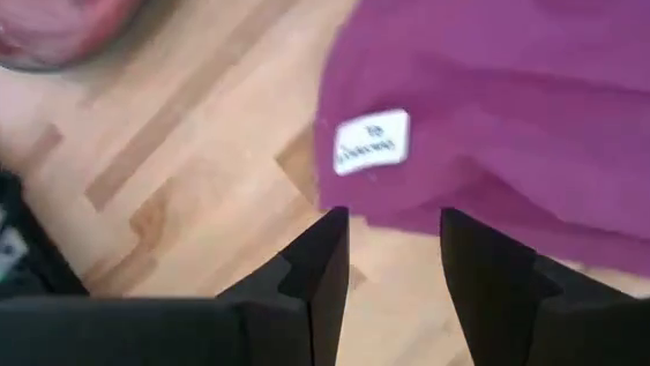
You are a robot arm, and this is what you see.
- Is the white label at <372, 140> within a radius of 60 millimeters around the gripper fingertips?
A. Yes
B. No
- B. No
